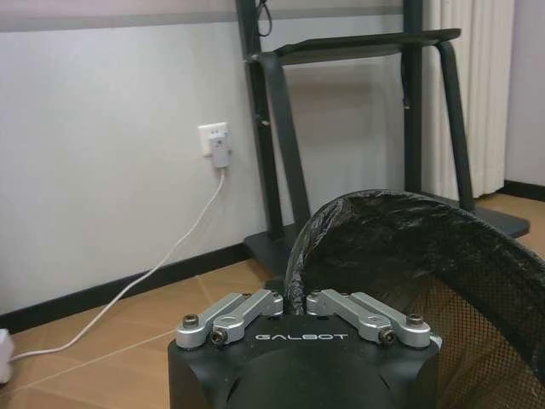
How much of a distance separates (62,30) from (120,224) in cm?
47.1

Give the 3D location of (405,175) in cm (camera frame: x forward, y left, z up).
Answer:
(115.1, -45.7, 11.3)

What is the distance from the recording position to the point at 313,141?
108.4 cm

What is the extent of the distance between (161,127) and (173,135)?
0.037 metres

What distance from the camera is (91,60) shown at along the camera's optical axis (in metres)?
0.781

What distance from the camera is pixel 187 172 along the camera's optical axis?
0.940 m

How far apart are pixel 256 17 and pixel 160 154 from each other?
0.420 meters

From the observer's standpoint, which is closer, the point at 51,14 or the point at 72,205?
the point at 51,14

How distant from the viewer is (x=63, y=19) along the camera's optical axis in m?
0.741

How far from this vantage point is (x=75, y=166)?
82.1cm

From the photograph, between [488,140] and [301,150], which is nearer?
[301,150]

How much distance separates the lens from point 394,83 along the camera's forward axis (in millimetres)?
1166

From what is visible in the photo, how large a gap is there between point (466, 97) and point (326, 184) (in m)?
0.552

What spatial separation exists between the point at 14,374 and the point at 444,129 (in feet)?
4.386

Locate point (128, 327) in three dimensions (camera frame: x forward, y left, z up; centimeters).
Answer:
(81.3, 35.3, -28.9)

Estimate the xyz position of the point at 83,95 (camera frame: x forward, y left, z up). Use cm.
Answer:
(79.1, 45.1, 26.8)

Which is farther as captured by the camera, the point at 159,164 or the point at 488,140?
the point at 488,140

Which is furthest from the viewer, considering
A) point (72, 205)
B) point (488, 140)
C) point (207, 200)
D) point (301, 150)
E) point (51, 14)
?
point (488, 140)

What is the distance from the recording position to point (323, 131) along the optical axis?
1.089 metres

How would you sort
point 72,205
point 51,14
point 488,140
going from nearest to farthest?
1. point 51,14
2. point 72,205
3. point 488,140

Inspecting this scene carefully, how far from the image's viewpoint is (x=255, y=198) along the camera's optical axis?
1.048 m

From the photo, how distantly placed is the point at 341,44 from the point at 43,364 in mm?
947

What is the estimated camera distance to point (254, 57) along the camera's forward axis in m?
0.768
